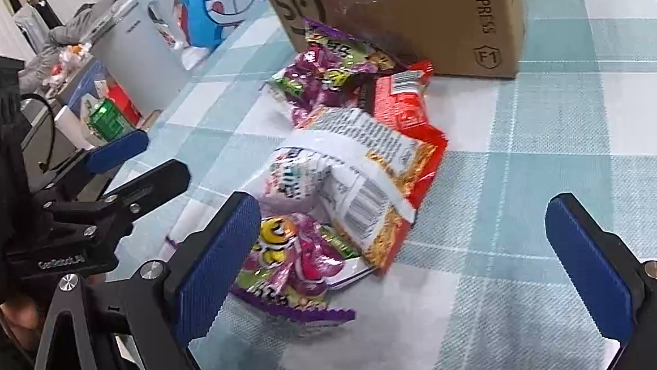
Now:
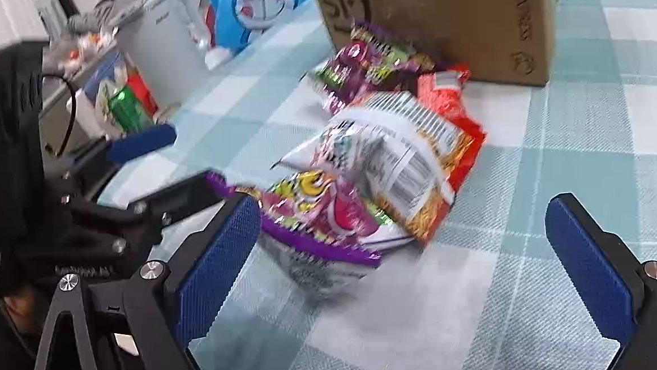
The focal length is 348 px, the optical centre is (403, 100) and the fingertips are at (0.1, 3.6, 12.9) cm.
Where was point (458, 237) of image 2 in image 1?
[421, 256]
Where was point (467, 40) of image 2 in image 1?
[426, 37]
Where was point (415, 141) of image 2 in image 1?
[364, 167]
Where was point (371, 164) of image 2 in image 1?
[324, 190]
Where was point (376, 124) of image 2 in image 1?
[323, 152]
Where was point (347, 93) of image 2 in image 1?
[307, 100]
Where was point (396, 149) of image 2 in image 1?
[345, 178]
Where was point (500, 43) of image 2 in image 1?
[462, 37]
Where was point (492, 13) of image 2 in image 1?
[449, 7]
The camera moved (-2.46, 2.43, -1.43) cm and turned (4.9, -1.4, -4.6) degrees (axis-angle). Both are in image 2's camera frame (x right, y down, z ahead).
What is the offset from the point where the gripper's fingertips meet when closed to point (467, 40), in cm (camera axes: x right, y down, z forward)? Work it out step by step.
Same point in image 1: (426, 37)
Lens distortion: small
With the camera's turn undone = (426, 37) rotated by (-4.9, 1.4, 4.6) degrees = (438, 70)
Parallax in y = 70 - 40 = 30 px
Pixels from centre = 70 - 100 = -30 px
Depth = (focal length · move down - pixels from centre · move ahead) / parallax = (348 · 2.43 - (-30) · (-1.43)) / 30 = (845.64 - 42.9) / 30 = 802.74 / 30 = 26.8 cm
Right of the camera = (x - centre x) · depth / focal length = (467 - 403) · 26.8 / 348 = 4.9 cm
Down from the camera = (y - centre y) · depth / focal length = (40 - 100) · 26.8 / 348 = -4.6 cm
From the fingertips = (right, down, depth) - fingertips = (4.9, -4.6, 26.8) - (0.1, 3.6, 12.9) = (4.8, -8.2, 13.9) cm
Would closing now pinch that exact spot? no
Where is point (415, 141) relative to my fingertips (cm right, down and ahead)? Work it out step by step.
Same point in image 1: (364, 167)
Lens distortion: small
With the camera's turn undone = (364, 167) rotated by (-4.9, 1.4, 4.6) degrees = (365, 195)
Parallax in y = 195 - 141 = 54 px
Pixels from centre = 195 - 100 = 95 px
Depth = (focal length · move down - pixels from centre · move ahead) / parallax = (348 · 2.43 - 95 · (-1.43)) / 54 = (845.64 - (-135.85)) / 54 = 981.49 / 54 = 18.2 cm
Right of the camera = (x - centre x) · depth / focal length = (415 - 403) · 18.2 / 348 = 0.6 cm
Down from the camera = (y - centre y) · depth / focal length = (141 - 100) · 18.2 / 348 = 2.1 cm
From the fingertips = (right, down, depth) - fingertips = (0.6, 2.1, 18.2) - (0.1, 3.6, 12.9) = (0.5, -1.5, 5.3) cm
Would closing now pinch that exact spot? no
